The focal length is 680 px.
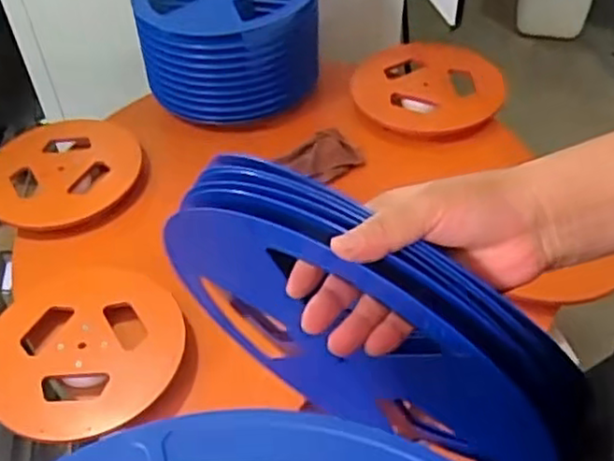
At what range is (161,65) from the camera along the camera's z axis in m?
1.200

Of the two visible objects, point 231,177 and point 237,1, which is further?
point 237,1

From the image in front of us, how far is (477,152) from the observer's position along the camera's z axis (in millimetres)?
1270

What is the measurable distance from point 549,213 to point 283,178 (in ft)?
0.478

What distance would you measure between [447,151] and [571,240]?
0.891 metres

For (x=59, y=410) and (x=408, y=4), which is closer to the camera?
(x=59, y=410)

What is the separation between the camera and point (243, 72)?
1.202 metres

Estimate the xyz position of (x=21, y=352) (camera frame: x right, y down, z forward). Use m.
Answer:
(-0.382, 0.162, 0.884)

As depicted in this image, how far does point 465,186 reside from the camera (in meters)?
0.364

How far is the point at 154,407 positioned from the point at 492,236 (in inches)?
24.31

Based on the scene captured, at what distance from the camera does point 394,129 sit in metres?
1.222

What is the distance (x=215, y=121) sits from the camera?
49.78 inches

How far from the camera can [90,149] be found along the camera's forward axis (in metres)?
1.205

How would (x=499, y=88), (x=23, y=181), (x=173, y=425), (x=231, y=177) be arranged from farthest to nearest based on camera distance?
(x=499, y=88) → (x=23, y=181) → (x=231, y=177) → (x=173, y=425)

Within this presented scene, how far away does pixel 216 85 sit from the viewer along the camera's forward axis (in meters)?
1.224

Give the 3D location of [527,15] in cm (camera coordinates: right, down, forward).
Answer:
(68.5, -66.9, 223.3)

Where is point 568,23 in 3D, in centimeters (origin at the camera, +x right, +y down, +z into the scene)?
(82.6, -65.3, 227.7)

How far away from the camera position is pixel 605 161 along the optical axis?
0.377 meters

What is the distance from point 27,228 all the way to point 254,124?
444 millimetres

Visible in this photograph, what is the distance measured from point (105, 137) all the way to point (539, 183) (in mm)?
991

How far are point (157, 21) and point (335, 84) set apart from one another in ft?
1.135

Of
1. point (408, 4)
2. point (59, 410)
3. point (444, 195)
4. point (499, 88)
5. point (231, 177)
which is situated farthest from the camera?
point (408, 4)

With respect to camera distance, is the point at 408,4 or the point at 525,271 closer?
the point at 525,271
